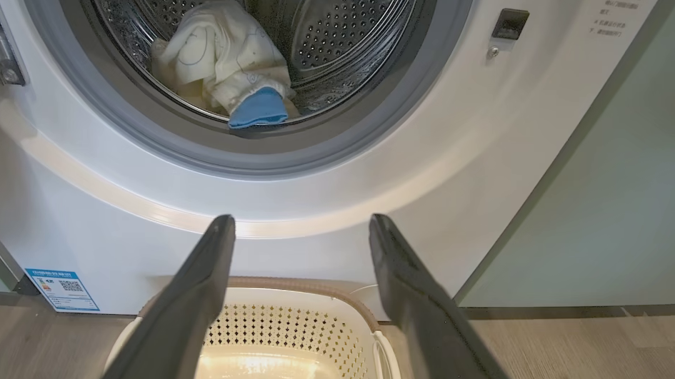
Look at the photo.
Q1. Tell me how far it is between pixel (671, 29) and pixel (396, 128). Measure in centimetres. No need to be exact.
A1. 21 cm.

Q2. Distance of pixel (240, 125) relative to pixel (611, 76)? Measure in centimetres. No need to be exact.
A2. 34 cm.

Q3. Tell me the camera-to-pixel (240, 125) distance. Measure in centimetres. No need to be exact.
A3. 37 cm.

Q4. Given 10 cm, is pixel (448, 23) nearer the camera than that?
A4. No.

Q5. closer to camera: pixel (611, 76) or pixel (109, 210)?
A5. Pixel (611, 76).

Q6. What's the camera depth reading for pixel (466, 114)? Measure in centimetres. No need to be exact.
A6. 32 cm.

